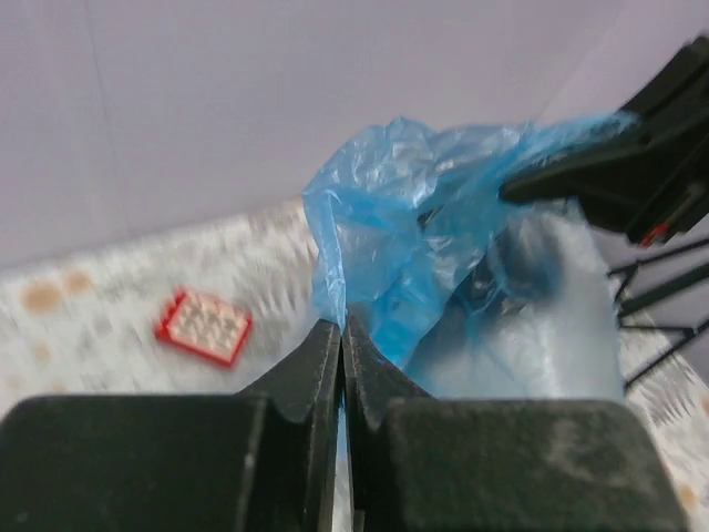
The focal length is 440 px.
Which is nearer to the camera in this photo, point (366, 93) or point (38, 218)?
point (38, 218)

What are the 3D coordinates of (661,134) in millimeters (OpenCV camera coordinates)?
(162, -69, 220)

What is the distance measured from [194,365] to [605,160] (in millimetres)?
452

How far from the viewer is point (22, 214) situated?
46.8cm

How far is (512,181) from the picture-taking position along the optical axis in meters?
0.26

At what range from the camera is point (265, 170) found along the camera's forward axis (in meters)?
0.62

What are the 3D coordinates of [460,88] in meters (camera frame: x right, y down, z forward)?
(0.185, -0.293, 0.697)

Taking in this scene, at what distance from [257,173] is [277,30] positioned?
214mm

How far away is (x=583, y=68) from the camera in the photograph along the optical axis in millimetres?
778

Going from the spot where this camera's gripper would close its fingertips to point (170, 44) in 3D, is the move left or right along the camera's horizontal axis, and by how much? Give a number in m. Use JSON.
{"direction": "left", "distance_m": 0.160}

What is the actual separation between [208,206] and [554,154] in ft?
1.58

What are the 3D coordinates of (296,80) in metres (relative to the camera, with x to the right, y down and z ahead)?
(-0.058, -0.223, 0.509)

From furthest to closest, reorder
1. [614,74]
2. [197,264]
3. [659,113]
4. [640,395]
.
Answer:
1. [614,74]
2. [640,395]
3. [197,264]
4. [659,113]

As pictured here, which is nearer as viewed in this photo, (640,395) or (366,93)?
(366,93)

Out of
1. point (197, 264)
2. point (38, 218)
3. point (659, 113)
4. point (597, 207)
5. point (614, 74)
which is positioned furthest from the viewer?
point (614, 74)

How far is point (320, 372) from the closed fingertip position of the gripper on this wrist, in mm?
59

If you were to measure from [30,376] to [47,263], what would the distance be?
137 millimetres

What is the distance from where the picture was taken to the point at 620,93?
2.420ft

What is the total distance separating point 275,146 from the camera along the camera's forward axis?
590 mm

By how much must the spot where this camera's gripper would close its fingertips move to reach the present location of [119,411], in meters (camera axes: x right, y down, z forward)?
(-0.016, -0.007, -0.117)

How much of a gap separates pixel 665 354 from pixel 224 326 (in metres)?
0.70

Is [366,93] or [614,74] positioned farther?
[614,74]

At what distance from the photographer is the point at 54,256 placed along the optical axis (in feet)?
1.71

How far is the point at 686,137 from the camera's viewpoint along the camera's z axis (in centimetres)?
21.7

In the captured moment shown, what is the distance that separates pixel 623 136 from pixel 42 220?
0.56 metres

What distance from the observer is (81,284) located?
0.51 meters

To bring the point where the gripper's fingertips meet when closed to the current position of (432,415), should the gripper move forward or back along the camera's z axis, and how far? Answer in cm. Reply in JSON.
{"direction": "back", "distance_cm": 11.7}
